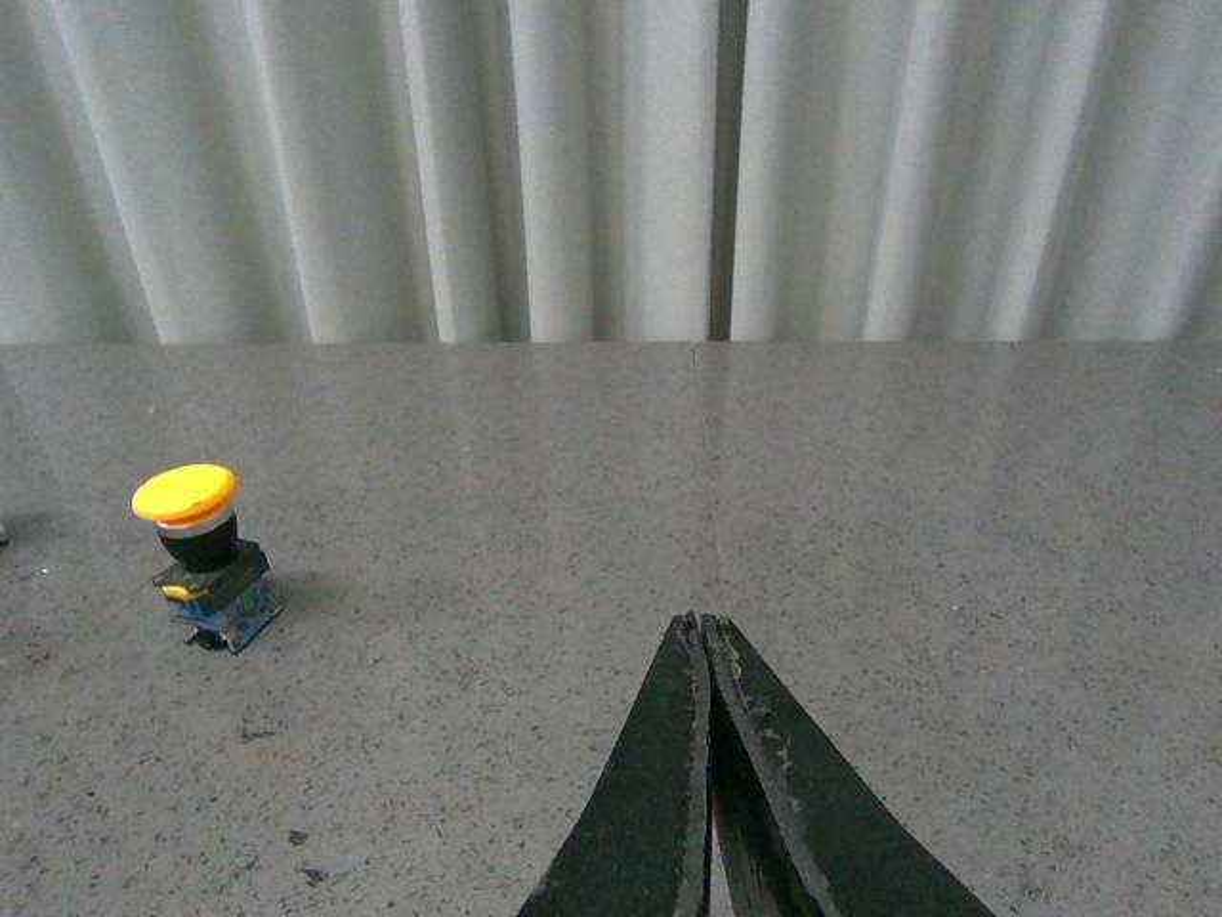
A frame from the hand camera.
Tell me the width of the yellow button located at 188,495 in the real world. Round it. about 4 cm
